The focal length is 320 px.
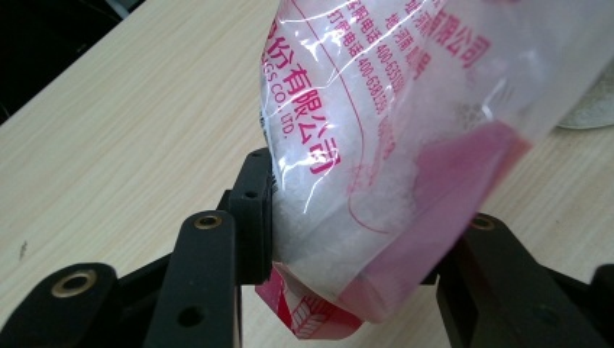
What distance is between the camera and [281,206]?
0.259 ft

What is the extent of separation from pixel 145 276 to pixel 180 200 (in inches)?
6.01

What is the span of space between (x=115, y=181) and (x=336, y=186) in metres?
0.232

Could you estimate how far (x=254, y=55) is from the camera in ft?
0.839

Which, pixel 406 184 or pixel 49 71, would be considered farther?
pixel 49 71

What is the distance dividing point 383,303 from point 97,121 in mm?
321

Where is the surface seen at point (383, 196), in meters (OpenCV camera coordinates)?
(0.015, 0.004, 0.064)

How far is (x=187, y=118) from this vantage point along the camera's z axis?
249mm

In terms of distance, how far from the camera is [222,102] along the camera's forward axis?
24.2 cm

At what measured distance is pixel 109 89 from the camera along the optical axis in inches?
12.41

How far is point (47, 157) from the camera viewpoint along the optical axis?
295 mm

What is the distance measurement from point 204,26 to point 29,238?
237 millimetres

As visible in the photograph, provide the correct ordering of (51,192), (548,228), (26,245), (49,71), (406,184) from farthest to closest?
1. (49,71)
2. (51,192)
3. (26,245)
4. (548,228)
5. (406,184)

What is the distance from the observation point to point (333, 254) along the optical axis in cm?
6.9

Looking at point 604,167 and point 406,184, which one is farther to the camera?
point 604,167

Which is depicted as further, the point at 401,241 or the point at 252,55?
the point at 252,55

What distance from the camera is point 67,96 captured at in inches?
13.45

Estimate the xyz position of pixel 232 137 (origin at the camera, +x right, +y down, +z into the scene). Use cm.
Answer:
(-5.2, -2.6, 22.0)

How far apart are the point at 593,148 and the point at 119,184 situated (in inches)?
11.37

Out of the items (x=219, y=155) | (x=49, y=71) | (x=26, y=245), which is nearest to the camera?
(x=219, y=155)

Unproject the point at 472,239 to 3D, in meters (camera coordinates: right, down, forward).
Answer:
(0.035, 0.014, 0.066)

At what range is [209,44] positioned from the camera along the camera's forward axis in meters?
0.289

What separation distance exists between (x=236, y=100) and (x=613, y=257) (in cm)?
22.4
